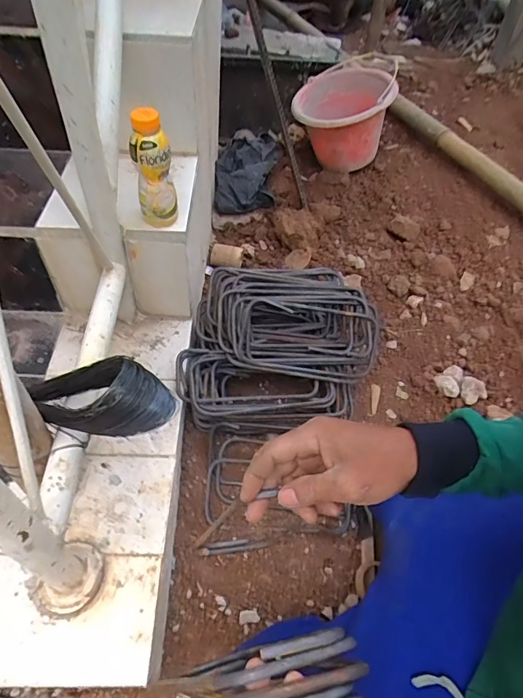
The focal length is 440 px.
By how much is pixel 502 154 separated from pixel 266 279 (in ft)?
3.08

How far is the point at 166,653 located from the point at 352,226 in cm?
102.6

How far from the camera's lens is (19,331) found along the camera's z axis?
0.85 meters

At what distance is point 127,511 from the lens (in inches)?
26.04

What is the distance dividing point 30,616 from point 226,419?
37.6cm

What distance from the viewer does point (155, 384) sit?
51.4 cm

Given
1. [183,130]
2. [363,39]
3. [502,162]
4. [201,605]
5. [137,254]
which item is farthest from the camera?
[363,39]

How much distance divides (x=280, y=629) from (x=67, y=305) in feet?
2.19

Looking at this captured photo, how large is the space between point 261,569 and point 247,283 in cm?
47.9

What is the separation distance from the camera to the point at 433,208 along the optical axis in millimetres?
1214

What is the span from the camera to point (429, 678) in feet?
1.44

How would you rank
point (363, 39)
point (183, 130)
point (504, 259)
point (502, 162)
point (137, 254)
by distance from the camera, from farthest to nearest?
point (363, 39)
point (502, 162)
point (504, 259)
point (183, 130)
point (137, 254)

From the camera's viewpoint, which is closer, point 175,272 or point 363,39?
point 175,272

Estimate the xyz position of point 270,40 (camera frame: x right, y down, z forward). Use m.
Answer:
(0.031, -1.046, 1.506)

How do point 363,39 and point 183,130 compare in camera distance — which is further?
point 363,39

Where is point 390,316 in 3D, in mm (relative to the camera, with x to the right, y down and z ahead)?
(299, -75, 1026)

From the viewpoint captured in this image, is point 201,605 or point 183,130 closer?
point 201,605

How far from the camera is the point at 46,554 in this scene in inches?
18.40

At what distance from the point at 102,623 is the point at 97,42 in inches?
32.46

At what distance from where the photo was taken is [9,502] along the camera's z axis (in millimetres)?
389

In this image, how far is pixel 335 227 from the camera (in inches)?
46.85

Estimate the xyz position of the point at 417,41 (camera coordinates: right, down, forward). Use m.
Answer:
(0.671, -1.318, 1.906)

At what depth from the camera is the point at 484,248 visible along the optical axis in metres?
1.11
